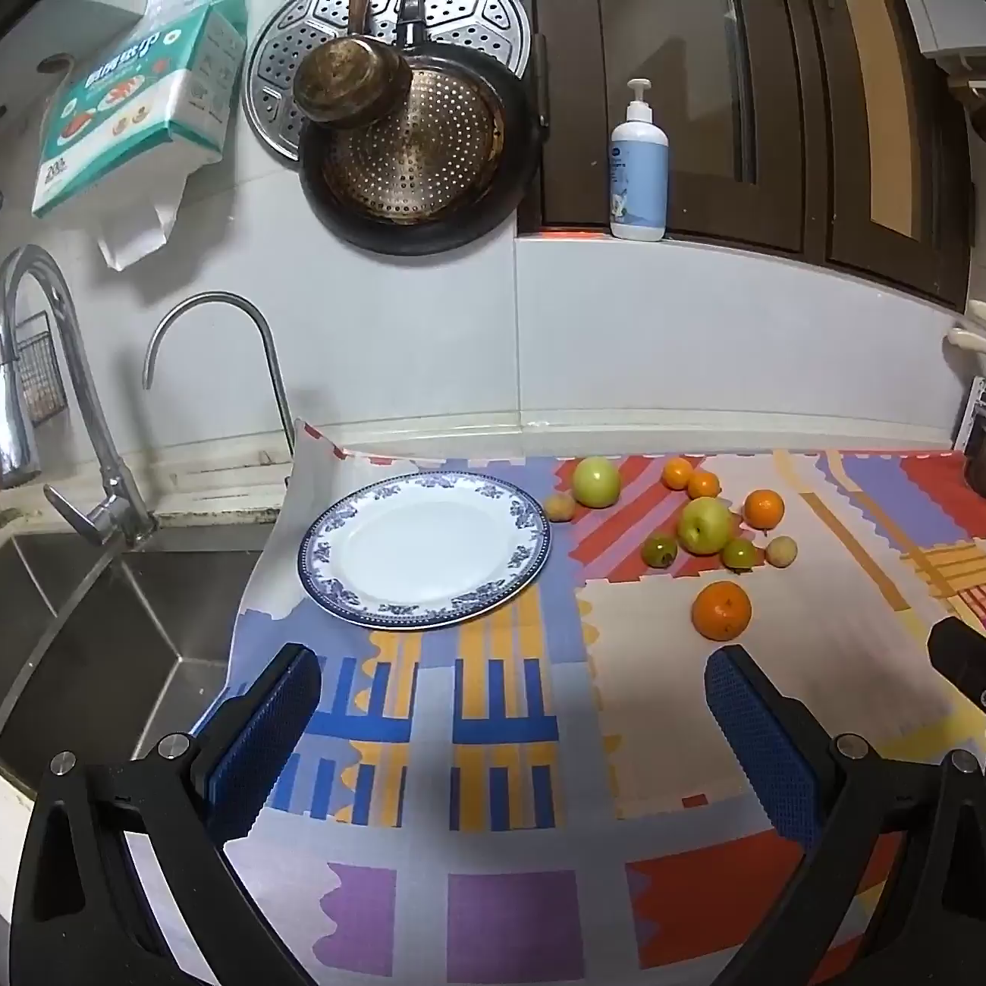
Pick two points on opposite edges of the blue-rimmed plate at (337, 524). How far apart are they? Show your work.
Physical span ≈ 21.4 cm
Opposite edges: (299, 573), (548, 528)
Span in the image = sqrt((548 - 299)^2 + (573 - 528)^2) = 253 px
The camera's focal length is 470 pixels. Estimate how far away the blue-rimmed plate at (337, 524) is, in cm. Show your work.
Distance from the camera = focal length * physical span / span in the image = 470 * 21.4 / 253 = 39.8 cm
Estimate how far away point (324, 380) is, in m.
0.466
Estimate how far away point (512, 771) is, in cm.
22.9
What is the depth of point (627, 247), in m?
0.396
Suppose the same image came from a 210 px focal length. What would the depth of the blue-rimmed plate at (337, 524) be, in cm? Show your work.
Distance from the camera = focal length * physical span / span in the image = 210 * 21.4 / 253 = 17.8 cm
